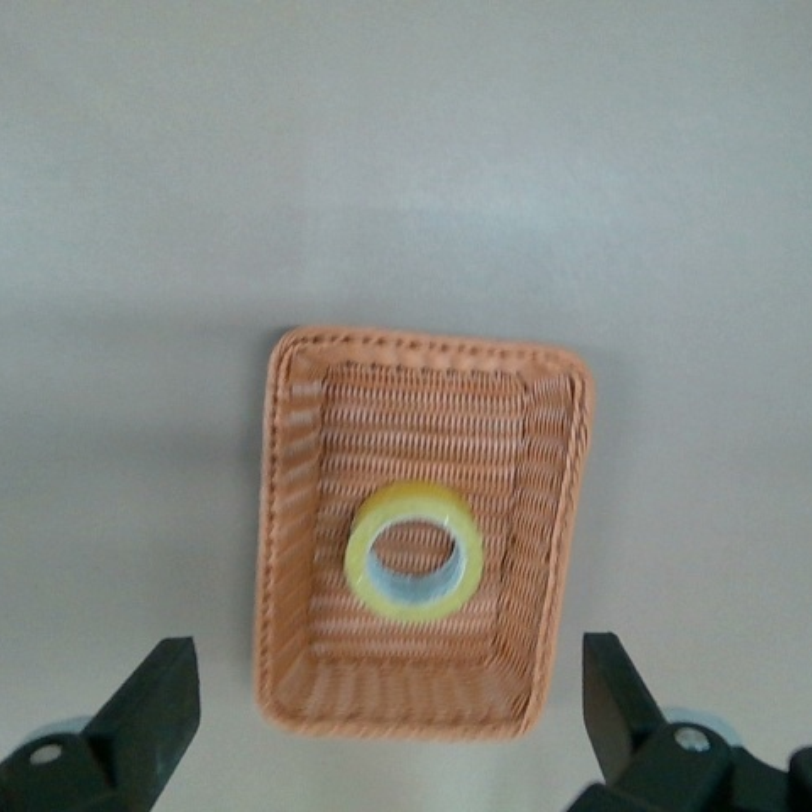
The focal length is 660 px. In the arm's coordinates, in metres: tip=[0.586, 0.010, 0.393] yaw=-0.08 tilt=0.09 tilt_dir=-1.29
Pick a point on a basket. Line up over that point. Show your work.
Basket: at (281, 506)
Spot straight below the gripper: (400, 386)
Gap right in the image ≈ -0.095 m
Gap up in the image ≈ -0.087 m
Image right, in the arm's axes = (cos(yaw), sin(yaw)) = (cos(-0.08), sin(-0.08)) = (0.997, -0.080)
Image up, in the arm's axes = (-sin(yaw), cos(yaw)) = (0.080, 0.997)
Move = gap right × image right + gap up × image up = -0.095 × (0.997, -0.080) + (-0.087) × (0.080, 0.997) = (-0.102, -0.079) m
New position = tip + move = (0.586, 0.010) + (-0.102, -0.079) = (0.484, -0.069) m
Length of the move = √((-0.102)² + (-0.079)²) = 0.129 m
Lined up before the move (within 0.02 m)? 0.129 ≥ 0.02, so no
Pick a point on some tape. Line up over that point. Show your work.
Tape: at (469, 584)
Spot straight below the gripper: (400, 386)
Gap right in the image ≈ 0.054 m
Gap up in the image ≈ -0.157 m
Image right, in the arm's axes = (cos(yaw), sin(yaw)) = (cos(-0.08), sin(-0.08)) = (0.997, -0.080)
Image up, in the arm's axes = (-sin(yaw), cos(yaw)) = (0.080, 0.997)
Move = gap right × image right + gap up × image up = 0.054 × (0.997, -0.080) + (-0.157) × (0.080, 0.997) = (0.041, -0.161) m
New position = tip + move = (0.586, 0.010) + (0.041, -0.161) = (0.627, -0.151) m
Length of the move = √(0.041² + (-0.161)²) = 0.166 m
Lined up before the move (within 0.02 m)? 0.166 ≥ 0.02, so no
